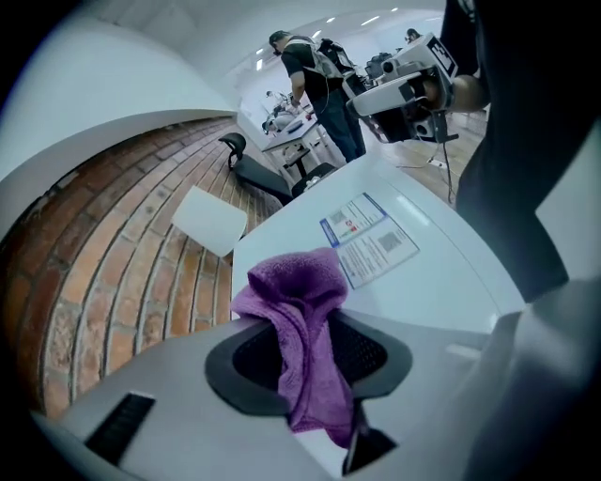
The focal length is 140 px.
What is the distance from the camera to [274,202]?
1.29 m

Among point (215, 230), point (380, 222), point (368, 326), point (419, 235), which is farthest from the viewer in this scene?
point (215, 230)

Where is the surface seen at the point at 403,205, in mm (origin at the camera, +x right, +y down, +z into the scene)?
(103, -35, 126)

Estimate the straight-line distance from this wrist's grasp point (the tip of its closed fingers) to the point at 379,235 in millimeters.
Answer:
89

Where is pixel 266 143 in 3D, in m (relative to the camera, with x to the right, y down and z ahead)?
(-0.642, -1.697, 2.182)

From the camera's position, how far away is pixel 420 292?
0.286 ft

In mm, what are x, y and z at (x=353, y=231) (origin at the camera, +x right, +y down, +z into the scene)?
(53, -8, 143)

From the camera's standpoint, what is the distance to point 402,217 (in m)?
0.12

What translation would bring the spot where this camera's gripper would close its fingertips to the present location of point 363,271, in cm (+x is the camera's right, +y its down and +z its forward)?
(4.7, -2.5, 1.0)

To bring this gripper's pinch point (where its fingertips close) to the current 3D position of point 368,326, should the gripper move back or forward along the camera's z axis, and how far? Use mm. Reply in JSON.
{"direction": "back", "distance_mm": 38}

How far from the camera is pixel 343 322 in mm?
85

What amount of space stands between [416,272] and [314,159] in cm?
159.1

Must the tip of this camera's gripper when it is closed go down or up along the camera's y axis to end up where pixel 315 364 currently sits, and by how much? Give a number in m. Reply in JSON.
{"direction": "down", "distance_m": 0.035}

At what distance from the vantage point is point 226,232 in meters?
0.35

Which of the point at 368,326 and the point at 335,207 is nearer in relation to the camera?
the point at 368,326

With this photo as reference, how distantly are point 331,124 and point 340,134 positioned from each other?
134mm

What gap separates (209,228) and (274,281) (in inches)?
12.56

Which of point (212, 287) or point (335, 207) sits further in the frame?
point (212, 287)

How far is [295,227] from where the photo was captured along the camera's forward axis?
0.637 ft

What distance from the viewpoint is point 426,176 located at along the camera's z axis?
1.13 meters

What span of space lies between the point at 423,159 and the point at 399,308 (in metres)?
2.01

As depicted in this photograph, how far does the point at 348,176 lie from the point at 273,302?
186 mm

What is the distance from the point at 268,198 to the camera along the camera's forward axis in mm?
1195

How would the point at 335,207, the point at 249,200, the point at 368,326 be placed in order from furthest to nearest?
the point at 249,200 → the point at 335,207 → the point at 368,326

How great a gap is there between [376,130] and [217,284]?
519 millimetres

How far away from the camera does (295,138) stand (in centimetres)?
126.2
